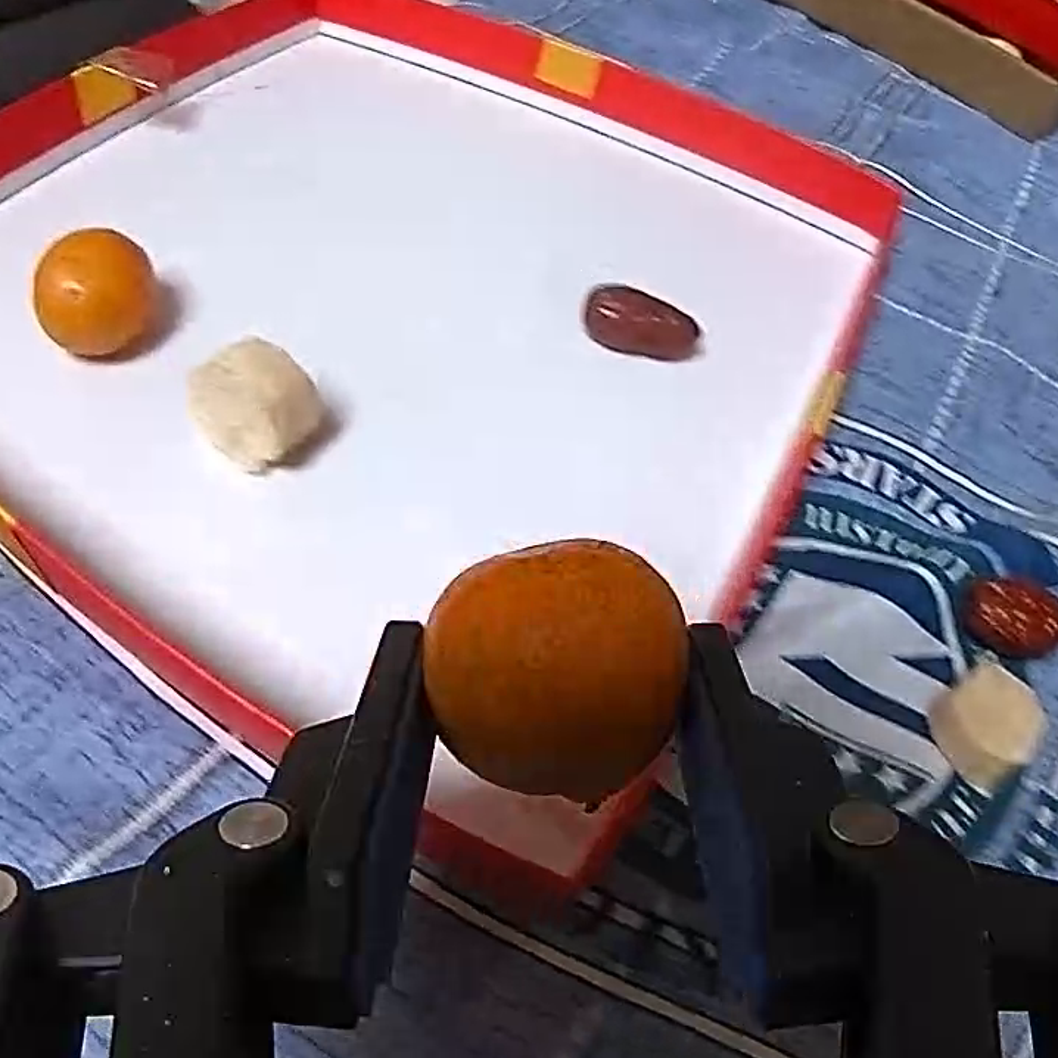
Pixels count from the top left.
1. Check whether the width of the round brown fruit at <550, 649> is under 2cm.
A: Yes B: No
B
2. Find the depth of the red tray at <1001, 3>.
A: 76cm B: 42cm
B
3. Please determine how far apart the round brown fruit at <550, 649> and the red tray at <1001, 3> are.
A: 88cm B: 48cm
B
